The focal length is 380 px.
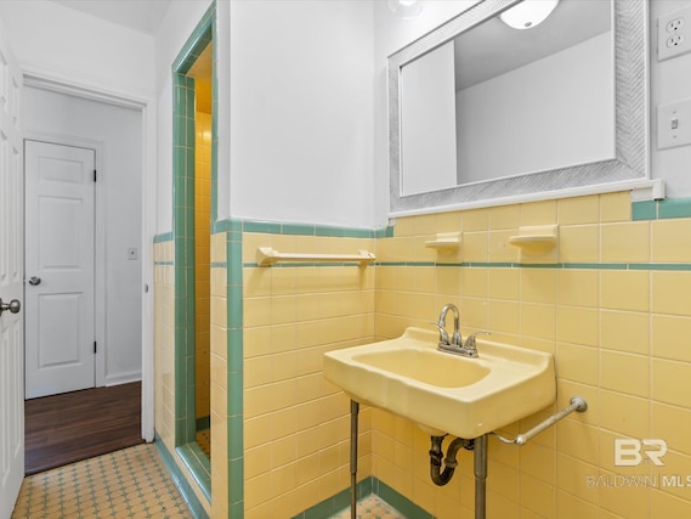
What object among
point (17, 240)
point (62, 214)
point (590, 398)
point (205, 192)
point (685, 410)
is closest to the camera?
point (685, 410)

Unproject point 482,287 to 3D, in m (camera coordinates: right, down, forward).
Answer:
(0.48, 0.10, 1.31)

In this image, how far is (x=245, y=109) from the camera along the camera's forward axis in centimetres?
138

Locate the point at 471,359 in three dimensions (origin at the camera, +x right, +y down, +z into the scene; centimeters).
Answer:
(41, 33, 123)

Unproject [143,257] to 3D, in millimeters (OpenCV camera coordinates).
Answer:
(-1223, -15, 2285)

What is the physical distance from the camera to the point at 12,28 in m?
1.92

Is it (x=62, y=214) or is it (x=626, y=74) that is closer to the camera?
(x=626, y=74)

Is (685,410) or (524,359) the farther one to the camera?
(524,359)

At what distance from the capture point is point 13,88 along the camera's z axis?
1.71m

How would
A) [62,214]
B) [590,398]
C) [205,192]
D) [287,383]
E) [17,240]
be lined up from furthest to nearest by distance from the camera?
[62,214]
[205,192]
[17,240]
[287,383]
[590,398]

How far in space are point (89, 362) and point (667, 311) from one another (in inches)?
149

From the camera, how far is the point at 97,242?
10.5 ft

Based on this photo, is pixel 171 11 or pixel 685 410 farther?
pixel 171 11

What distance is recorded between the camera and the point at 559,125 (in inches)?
45.2

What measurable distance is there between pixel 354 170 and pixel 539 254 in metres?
0.87

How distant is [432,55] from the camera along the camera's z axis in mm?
1491

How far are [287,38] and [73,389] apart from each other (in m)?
3.21

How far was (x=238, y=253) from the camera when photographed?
53.1 inches

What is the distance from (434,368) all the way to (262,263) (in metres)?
0.73

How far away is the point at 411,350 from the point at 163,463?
1.58 m

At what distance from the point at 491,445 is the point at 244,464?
87cm

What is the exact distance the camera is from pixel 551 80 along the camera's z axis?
3.87 feet

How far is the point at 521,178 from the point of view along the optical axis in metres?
1.21
